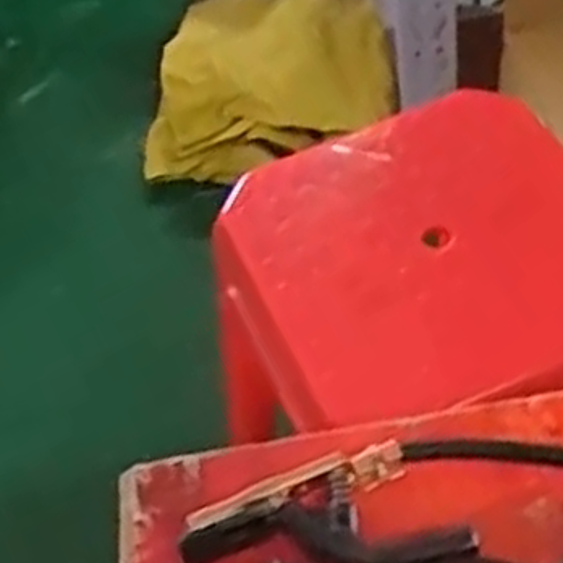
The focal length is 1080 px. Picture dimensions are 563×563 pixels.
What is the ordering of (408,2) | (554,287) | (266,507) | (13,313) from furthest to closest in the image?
1. (13,313)
2. (408,2)
3. (554,287)
4. (266,507)

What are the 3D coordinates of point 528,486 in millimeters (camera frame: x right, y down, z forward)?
(106, 87, 479)

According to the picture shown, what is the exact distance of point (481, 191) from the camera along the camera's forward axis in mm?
891

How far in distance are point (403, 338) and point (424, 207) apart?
0.427ft

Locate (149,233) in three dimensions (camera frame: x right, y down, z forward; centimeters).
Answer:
(-22.2, -8.1, 182.5)

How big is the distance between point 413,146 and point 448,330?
0.200 metres

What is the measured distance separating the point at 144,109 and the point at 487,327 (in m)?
1.286

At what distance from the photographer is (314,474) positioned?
477 millimetres

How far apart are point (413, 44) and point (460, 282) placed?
702 mm

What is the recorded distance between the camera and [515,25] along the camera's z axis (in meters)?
1.375

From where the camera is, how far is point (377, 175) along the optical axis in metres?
0.923

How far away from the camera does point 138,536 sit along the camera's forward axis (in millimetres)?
494

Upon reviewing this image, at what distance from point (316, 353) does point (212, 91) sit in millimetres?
1045

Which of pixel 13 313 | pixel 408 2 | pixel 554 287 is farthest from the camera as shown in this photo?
pixel 13 313

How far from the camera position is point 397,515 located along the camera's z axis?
482mm

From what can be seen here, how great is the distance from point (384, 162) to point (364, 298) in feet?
0.462

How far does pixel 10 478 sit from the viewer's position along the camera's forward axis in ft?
4.976

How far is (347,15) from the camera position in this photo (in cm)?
185.2

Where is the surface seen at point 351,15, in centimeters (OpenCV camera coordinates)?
(12.3, -46.4, 184.6)

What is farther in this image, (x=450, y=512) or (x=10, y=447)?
(x=10, y=447)

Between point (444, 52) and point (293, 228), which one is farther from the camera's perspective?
point (444, 52)

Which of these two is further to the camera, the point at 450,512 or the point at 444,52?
the point at 444,52

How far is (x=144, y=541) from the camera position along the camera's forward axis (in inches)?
19.24
